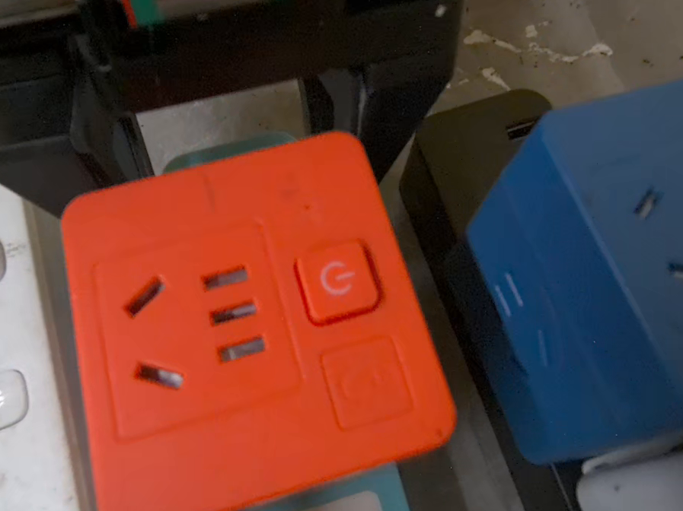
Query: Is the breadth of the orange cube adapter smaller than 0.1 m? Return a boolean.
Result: True
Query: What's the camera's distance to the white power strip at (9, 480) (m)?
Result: About 0.141 m
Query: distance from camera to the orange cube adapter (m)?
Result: About 0.086 m
